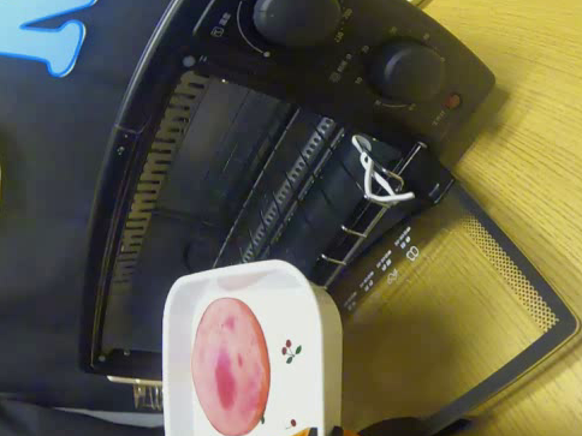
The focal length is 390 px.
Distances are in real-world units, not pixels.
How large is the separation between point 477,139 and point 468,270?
0.093 metres

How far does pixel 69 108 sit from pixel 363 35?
1.593ft

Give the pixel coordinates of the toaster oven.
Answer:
(289, 135)

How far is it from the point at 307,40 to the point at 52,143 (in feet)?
1.652

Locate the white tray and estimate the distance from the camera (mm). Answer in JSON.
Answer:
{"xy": [253, 369], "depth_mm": 170}

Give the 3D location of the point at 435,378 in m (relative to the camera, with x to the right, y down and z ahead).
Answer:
(0.076, 0.097, 0.178)

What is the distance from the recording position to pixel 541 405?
0.420ft

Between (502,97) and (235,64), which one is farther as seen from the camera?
(502,97)

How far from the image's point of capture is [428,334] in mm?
193

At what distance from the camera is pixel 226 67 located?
14.9cm

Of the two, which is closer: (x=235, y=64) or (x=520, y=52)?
(x=235, y=64)

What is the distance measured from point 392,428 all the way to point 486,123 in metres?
0.211

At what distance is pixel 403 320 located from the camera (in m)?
0.211

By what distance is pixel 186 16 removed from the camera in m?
0.129

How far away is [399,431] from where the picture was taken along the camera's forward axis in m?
0.169

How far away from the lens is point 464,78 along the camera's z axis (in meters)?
0.187

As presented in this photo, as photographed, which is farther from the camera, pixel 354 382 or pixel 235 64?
pixel 354 382

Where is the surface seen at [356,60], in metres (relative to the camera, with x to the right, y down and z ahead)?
(0.027, -0.084, 0.162)

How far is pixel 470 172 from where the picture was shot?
0.684ft
